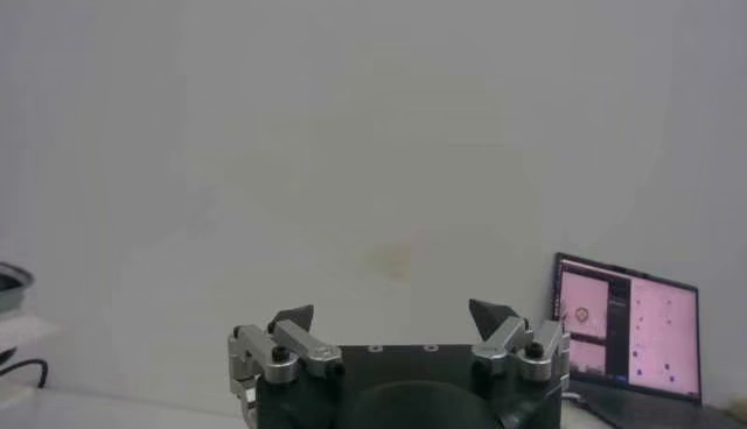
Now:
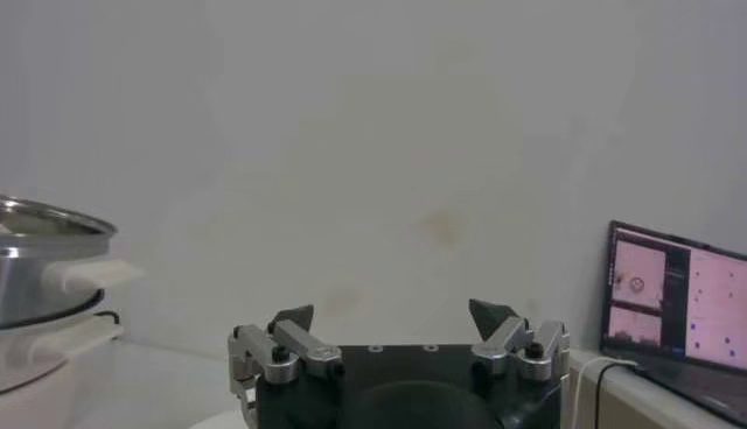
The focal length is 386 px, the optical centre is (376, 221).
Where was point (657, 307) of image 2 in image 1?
[601, 336]
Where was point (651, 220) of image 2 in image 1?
[594, 251]
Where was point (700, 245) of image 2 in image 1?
[640, 274]
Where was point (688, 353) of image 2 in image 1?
[630, 381]
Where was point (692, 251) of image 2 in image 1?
[633, 280]
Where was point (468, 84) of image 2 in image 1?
[416, 122]
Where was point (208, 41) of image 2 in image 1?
[155, 78]
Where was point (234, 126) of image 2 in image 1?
[180, 163]
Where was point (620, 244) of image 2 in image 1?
[565, 275]
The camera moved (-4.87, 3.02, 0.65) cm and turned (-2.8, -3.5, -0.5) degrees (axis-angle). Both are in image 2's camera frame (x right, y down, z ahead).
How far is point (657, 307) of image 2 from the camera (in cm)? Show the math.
Same point in image 1: (601, 336)
Lens distortion: small
Without the rotation = (601, 336) rotated by (2.8, 3.5, 0.5) degrees = (629, 322)
Disparity in x = 629 - 657 = -28 px
Pixels from centre = 629 - 376 = 253 px
Depth = (focal length * move right - pixels from centre * move ahead) / disparity = (386 * (-4.87) - 253 * 0.65) / (-28) = (-1879.82 - 164.45) / (-28) = -2044.27 / (-28) = 73.0 cm
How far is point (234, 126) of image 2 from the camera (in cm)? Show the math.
Same point in image 1: (180, 163)
Lens distortion: small
Without the rotation = (180, 163) rotated by (2.8, 3.5, 0.5) degrees = (208, 144)
Disparity in x = 208 - 234 = -26 px
Pixels from centre = 208 - 376 = -168 px
Depth = (focal length * move right - pixels from centre * move ahead) / disparity = (386 * (-4.87) - (-168) * 0.65) / (-26) = (-1879.82 - (-109.2)) / (-26) = -1770.62 / (-26) = 68.1 cm
